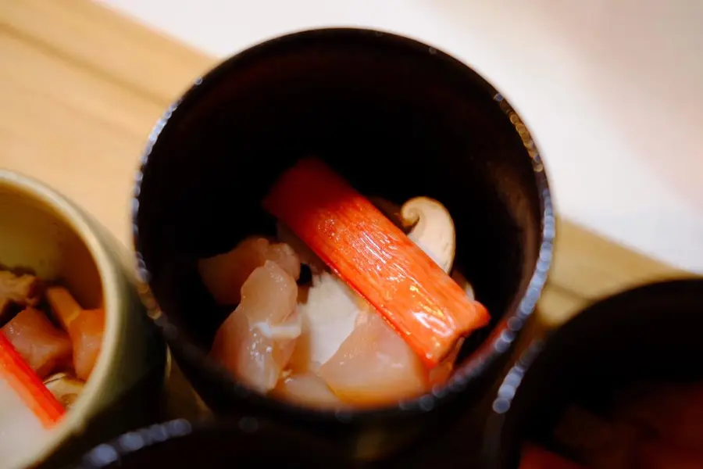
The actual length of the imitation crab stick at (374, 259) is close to 49 millimetres.
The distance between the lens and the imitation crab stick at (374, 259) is 238 millimetres.
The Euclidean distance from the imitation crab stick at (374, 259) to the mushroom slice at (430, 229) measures 15 millimetres.
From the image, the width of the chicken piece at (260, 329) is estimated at 14 millimetres.
